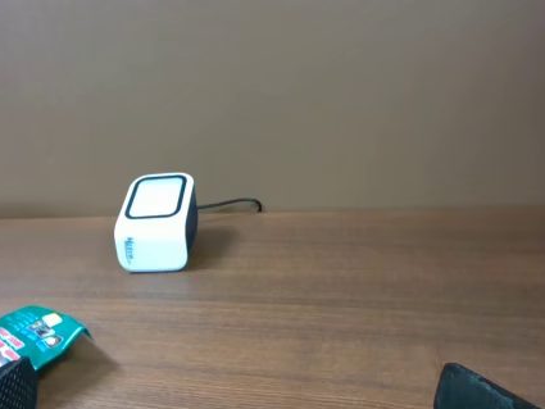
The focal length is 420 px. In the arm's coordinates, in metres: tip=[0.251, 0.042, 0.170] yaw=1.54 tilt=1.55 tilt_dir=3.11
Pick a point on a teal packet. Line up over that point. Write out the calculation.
Teal packet: pixel (32, 333)
Spot straight below the gripper: below the picture
Error right in the picture ≈ -0.201 m
Error up in the picture ≈ 0.221 m
Picture right, in the arm's axes = (cos(yaw), sin(yaw)) = (cos(1.54), sin(1.54)) = (0.031, 1.000)
Picture up, in the arm's axes = (-sin(yaw), cos(yaw)) = (-1.000, 0.031)
Move = error right × picture right + error up × picture up = -0.201 × (0.031, 1.000) + 0.221 × (-1.000, 0.031) = (-0.227, -0.194) m
Goal = tip + move = (0.251, 0.042) + (-0.227, -0.194) = (0.024, -0.152) m
Length of the move = √((-0.227)² + (-0.194)²) = 0.299 m
Lined up before the move (within 0.02 m)? 0.299 ≥ 0.02, so no
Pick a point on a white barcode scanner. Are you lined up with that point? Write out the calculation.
White barcode scanner: pixel (155, 228)
Spot straight below the gripper: below the picture
Error right in the picture ≈ -0.113 m
Error up in the picture ≈ 0.376 m
Picture right, in the arm's axes = (cos(yaw), sin(yaw)) = (cos(1.54), sin(1.54)) = (0.031, 1.000)
Picture up, in the arm's axes = (-sin(yaw), cos(yaw)) = (-1.000, 0.031)
Move = error right × picture right + error up × picture up = -0.113 × (0.031, 1.000) + 0.376 × (-1.000, 0.031) = (-0.380, -0.101) m
Goal = tip + move = (0.251, 0.042) + (-0.380, -0.101) = (-0.129, -0.059) m
Length of the move = √((-0.380)² + (-0.101)²) = 0.393 m
Lined up (within 0.02 m)? 0.393 ≥ 0.02, so no
